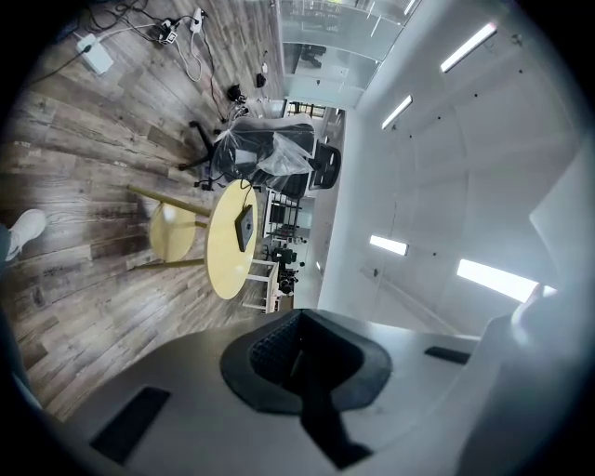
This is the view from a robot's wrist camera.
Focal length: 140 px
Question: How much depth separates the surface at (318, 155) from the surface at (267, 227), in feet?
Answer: 12.2 feet

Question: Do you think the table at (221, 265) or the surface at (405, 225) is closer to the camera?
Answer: The table at (221, 265)

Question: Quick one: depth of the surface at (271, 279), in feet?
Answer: 7.2 feet

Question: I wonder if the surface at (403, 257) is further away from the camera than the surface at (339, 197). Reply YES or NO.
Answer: NO

